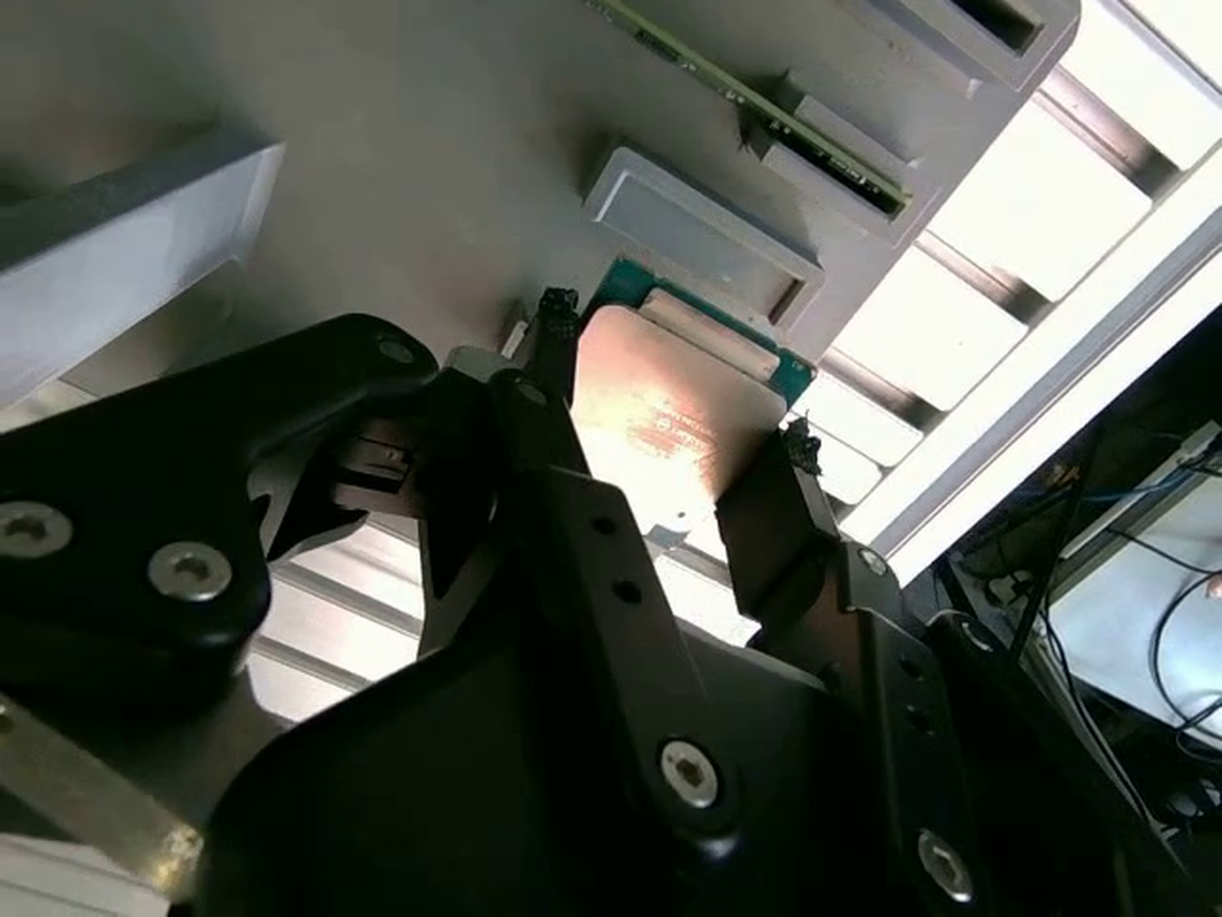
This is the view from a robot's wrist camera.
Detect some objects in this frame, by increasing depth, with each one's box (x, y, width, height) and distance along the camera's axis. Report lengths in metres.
gray metal bracket: [0, 128, 283, 281], 0.121 m
green RAM stick: [586, 0, 323, 220], 0.153 m

